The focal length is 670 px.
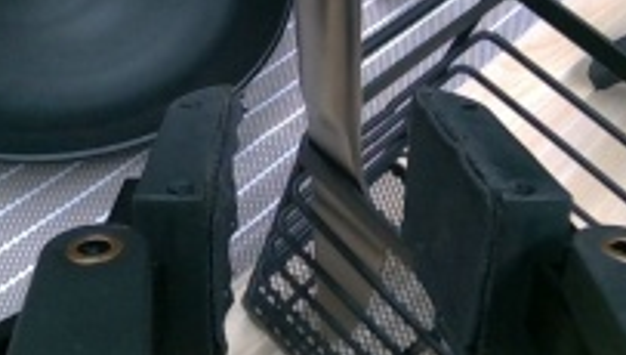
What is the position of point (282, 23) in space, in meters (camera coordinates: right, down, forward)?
(-0.013, -0.065, 0.278)

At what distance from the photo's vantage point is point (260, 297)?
0.224 m

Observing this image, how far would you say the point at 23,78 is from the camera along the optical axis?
26.4 centimetres

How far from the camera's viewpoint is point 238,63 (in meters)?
0.271

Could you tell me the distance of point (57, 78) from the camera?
0.267 meters

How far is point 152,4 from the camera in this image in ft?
0.965

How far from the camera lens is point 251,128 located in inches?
11.17

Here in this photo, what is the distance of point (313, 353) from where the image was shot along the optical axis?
8.90 inches

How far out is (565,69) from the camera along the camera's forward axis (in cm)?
33.8

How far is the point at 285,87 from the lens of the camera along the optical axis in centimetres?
29.7

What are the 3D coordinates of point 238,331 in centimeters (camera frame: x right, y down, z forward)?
(-2.7, 5.5, 24.4)

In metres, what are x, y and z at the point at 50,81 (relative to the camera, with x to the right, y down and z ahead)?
(-0.108, -0.039, 0.266)
